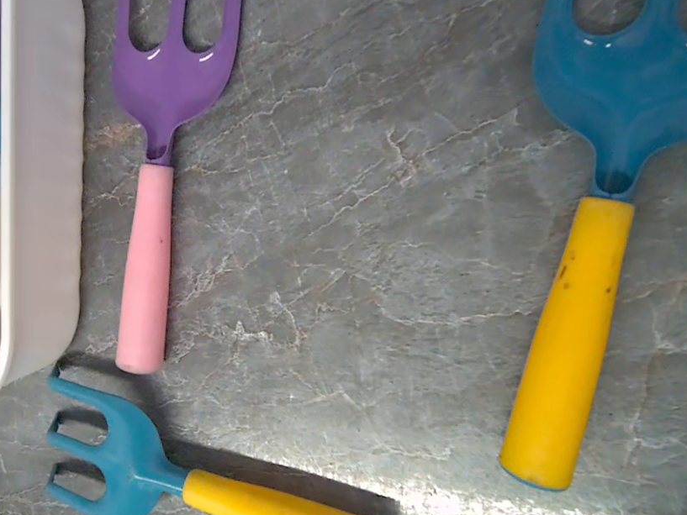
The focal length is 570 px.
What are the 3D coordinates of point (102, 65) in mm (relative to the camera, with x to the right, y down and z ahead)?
(-136, -100, 302)

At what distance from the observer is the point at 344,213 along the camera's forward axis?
267 millimetres

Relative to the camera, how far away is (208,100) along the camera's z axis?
0.274 meters

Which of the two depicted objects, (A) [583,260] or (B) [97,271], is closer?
(A) [583,260]

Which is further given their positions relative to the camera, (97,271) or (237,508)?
(97,271)

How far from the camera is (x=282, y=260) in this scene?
0.277m

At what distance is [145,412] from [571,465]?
210mm

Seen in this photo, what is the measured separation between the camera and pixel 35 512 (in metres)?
0.334

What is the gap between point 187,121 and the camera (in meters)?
0.276

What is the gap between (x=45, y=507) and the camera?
0.331 meters

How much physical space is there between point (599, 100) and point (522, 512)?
0.155 metres

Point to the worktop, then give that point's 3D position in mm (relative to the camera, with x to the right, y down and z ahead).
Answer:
(336,197), at (-6, -25, 268)

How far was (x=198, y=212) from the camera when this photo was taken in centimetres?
28.8

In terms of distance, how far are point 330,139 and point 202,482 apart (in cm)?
16.9

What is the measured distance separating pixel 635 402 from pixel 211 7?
24.6 cm

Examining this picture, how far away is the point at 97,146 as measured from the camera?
0.305 meters

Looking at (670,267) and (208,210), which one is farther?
(208,210)

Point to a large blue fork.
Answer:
(641, 66)

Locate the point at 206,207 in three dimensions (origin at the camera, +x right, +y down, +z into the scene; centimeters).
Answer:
(-7.2, -2.4, 28.6)
